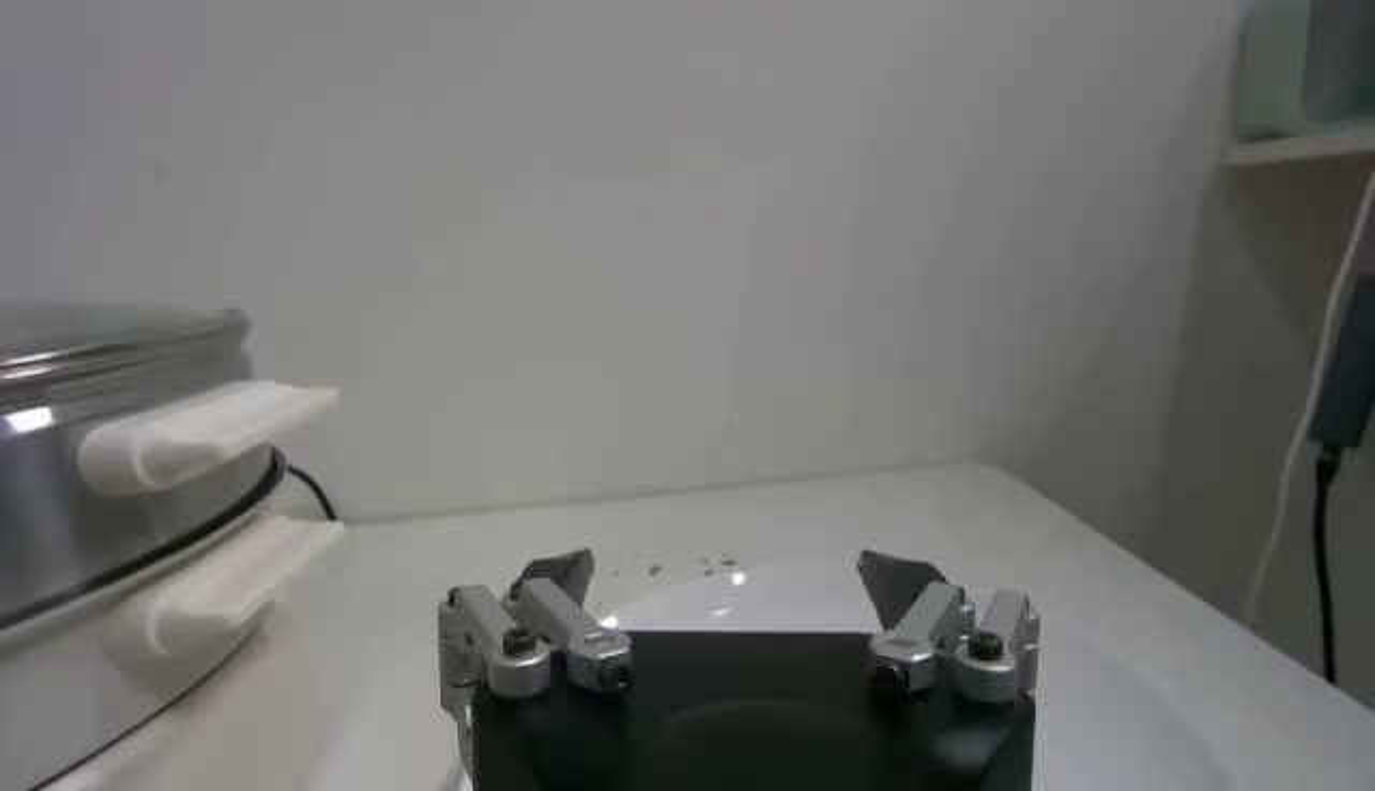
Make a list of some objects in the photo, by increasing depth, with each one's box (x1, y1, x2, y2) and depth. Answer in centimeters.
- white plate: [604, 555, 1242, 791]; 33.4 cm
- pale green box: [1238, 0, 1375, 140]; 61.7 cm

